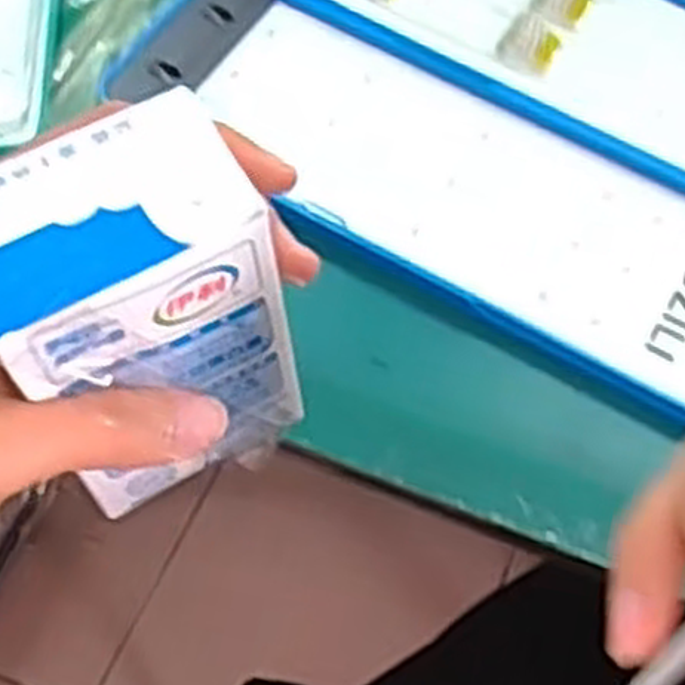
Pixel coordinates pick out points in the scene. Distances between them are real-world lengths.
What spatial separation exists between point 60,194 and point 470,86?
0.770 feet

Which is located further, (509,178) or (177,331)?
(509,178)

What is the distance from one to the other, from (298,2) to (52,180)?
24.0 centimetres

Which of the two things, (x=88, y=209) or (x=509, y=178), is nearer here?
(x=88, y=209)

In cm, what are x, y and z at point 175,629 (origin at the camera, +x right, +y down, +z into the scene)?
(-15.4, 26.7, 109.4)

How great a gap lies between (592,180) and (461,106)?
0.06 metres

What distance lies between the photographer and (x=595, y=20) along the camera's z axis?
468 millimetres

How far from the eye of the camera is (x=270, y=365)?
310 millimetres

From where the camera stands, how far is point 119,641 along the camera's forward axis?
1.11 metres

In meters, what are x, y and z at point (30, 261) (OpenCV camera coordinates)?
(-0.065, -0.017, 0.252)

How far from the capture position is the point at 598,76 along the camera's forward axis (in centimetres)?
45.5

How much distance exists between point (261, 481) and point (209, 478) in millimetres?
60

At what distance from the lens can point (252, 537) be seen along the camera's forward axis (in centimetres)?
111.4

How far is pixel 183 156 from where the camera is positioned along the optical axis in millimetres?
262

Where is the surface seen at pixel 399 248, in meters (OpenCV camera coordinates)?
(0.021, -0.033, 0.416)

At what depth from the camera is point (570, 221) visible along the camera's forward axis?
1.377 ft

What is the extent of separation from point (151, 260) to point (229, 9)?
24.5cm

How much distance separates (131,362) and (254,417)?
0.06 meters

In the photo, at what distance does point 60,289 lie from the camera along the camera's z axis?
0.819 ft

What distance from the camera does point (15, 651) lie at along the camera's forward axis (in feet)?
3.66
